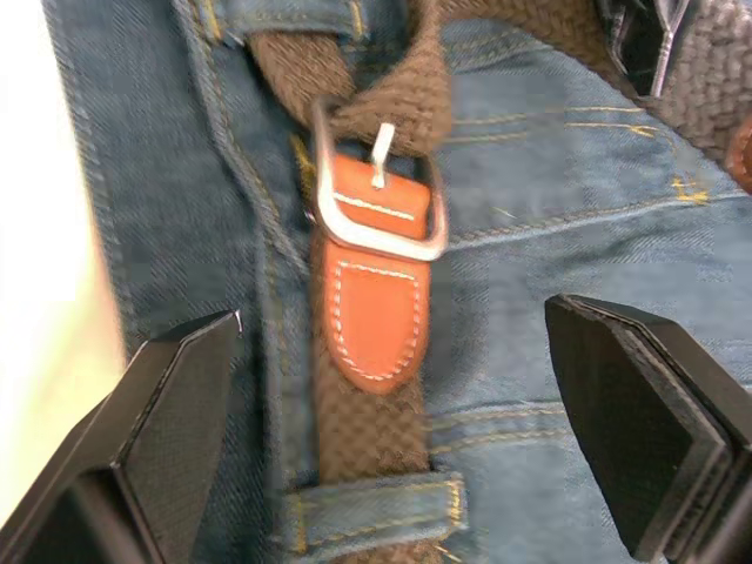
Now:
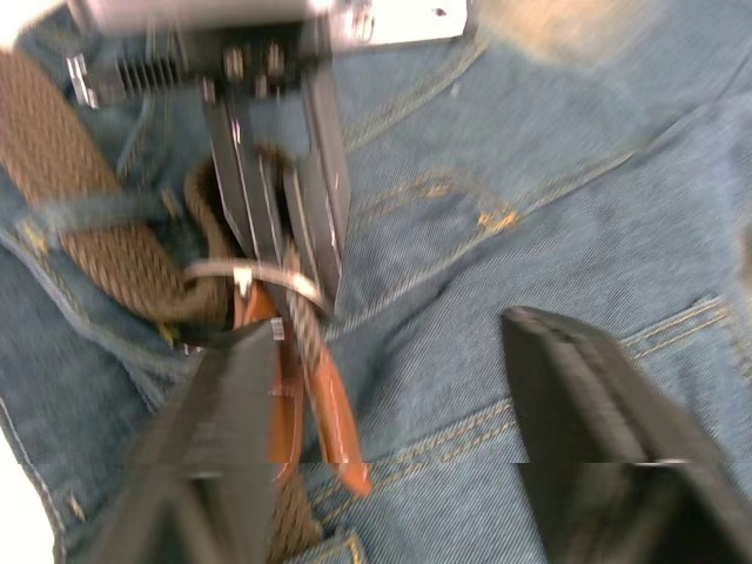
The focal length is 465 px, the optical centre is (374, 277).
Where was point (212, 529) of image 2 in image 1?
on the gripper
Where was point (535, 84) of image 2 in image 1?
out of view
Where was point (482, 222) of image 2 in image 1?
[676, 186]
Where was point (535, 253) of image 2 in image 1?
[717, 246]
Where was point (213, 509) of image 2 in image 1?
on the gripper
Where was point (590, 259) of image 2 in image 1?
out of view
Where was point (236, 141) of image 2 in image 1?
out of view
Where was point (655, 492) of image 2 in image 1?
on the gripper
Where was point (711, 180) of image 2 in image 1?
out of view
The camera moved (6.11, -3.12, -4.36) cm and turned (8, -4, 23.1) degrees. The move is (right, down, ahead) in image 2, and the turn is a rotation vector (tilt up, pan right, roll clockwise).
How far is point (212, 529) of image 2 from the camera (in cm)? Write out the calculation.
Match in image 1: it moves with the camera, so can't triangulate
Depth: about 6.2 cm
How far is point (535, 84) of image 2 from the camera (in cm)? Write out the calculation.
Match in image 1: out of view, so can't triangulate
Depth: about 27.0 cm
